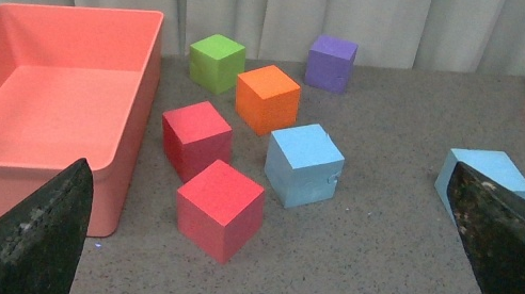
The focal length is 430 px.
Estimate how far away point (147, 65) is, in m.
0.51
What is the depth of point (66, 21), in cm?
63.2
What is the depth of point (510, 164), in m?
0.44
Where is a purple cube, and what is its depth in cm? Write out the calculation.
Position in the image: (331, 54)
Edge pixels: (323, 88), (336, 39)
Span in the image = √((336 - 323)² + (88 - 39)²) = 51 px
Real span ≈ 7.9 cm
Distance = focal length × real span / span in the image = 430 × 7.9 / 51 = 66.6 cm
